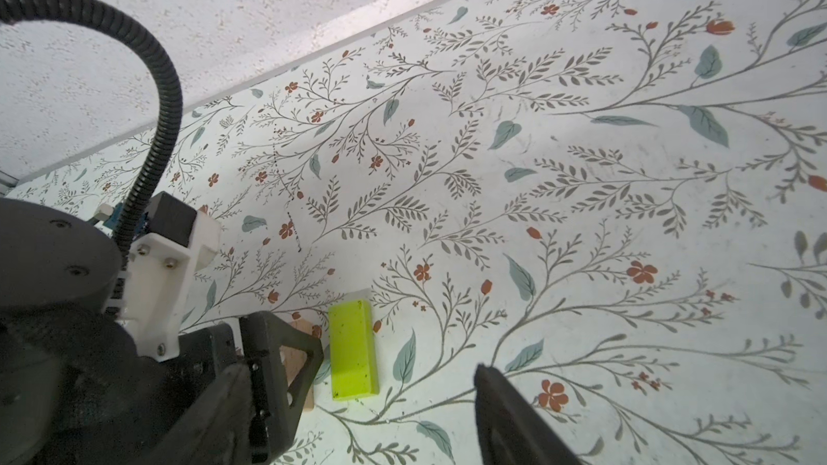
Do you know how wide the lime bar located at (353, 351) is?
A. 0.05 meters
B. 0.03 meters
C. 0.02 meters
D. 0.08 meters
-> B.
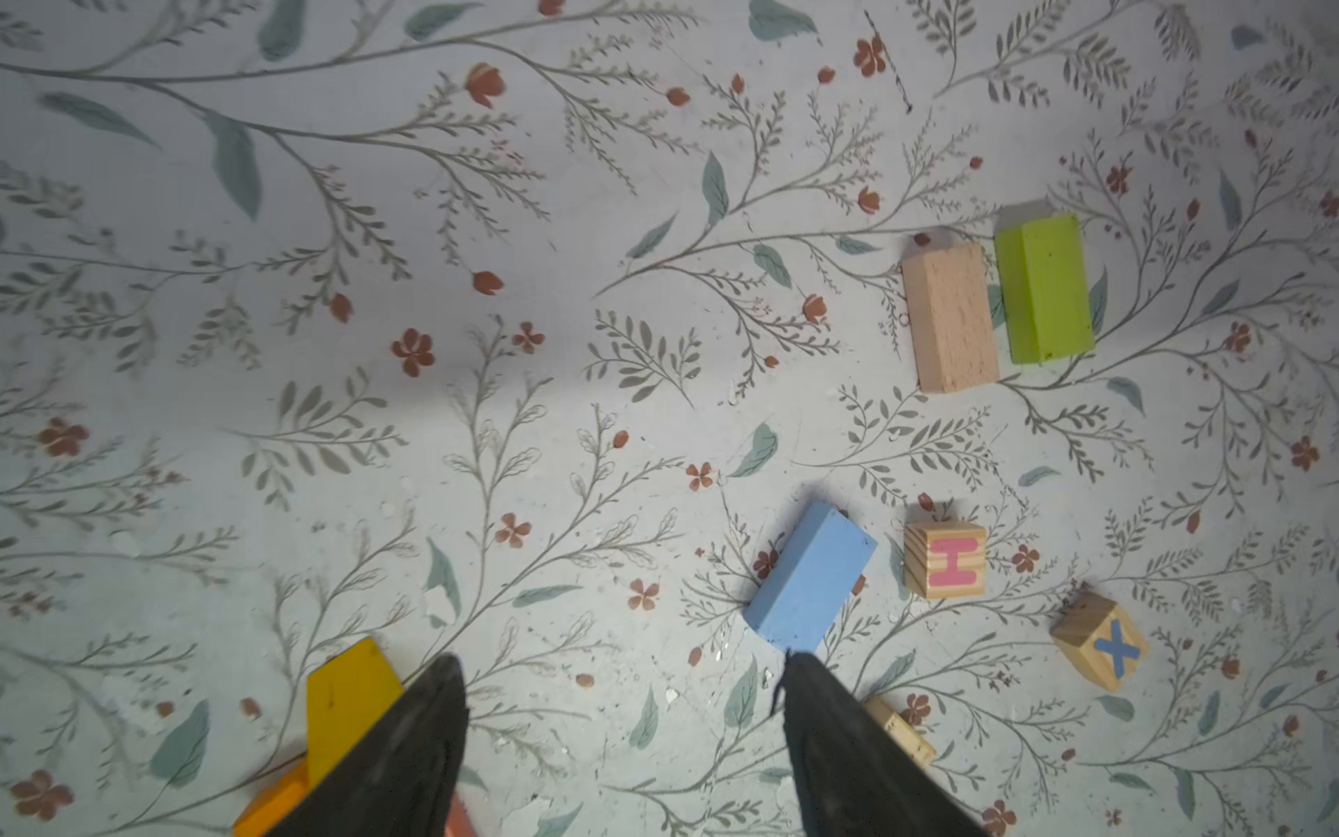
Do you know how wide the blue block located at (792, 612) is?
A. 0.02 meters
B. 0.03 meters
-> B.
